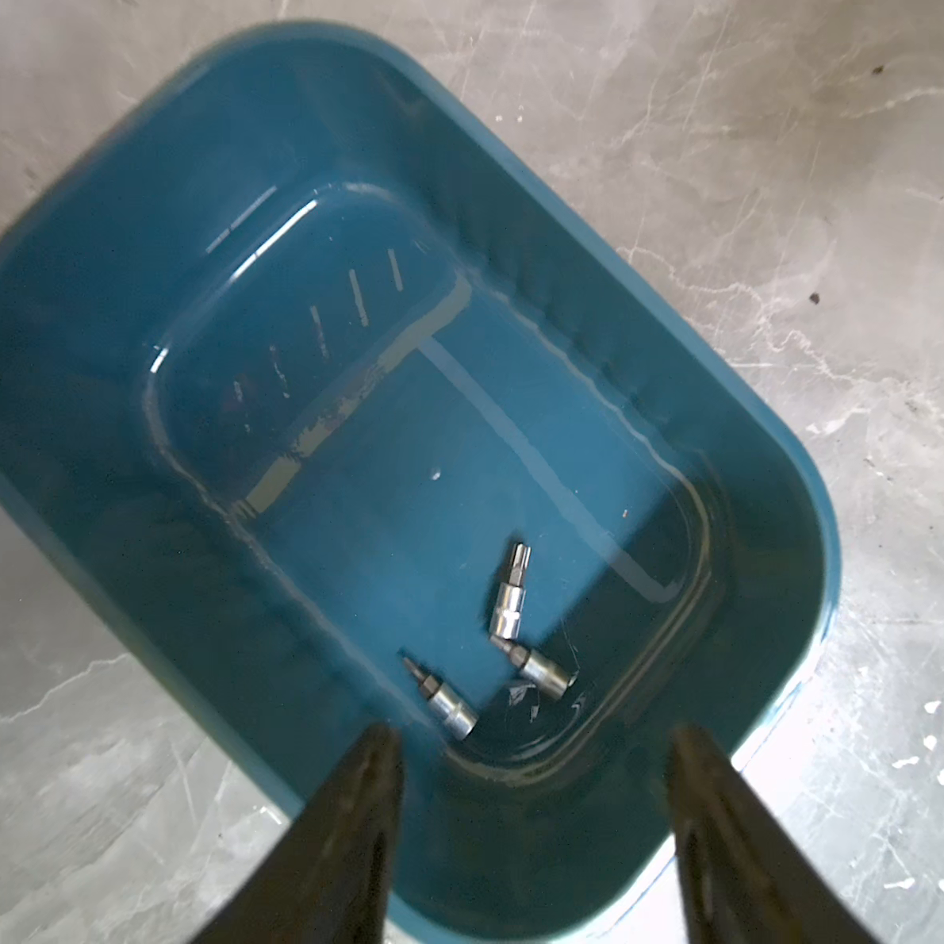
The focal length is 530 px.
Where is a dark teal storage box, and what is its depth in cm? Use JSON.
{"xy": [308, 366], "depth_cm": 21.2}
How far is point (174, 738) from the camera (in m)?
0.201
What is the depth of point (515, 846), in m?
0.172
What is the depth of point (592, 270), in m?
0.163
